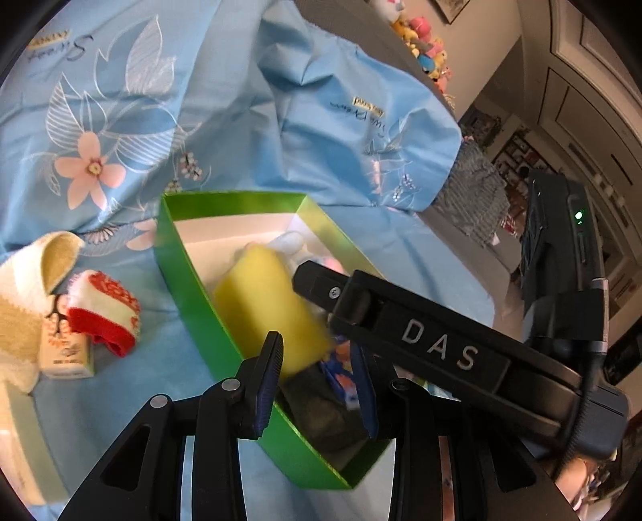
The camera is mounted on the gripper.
Please report the distance between the lens and the box at (x=189, y=289). Report lengths in cm. Digits only. 16.6
How far does point (x=363, y=204) lie from the point of view of this shot, in cm? Digits only. 56.2
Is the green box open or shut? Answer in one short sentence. The green box is open.
How much distance separates the camera from point (x=316, y=432), in cm? Digits only. 16.8
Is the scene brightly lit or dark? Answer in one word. Bright
How far does the camera sit from the blue flowered sheet at (x=241, y=80), in cm? Digits only. 20.8
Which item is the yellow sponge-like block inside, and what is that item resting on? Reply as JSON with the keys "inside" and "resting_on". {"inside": "green box", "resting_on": "blue flowered fabric"}
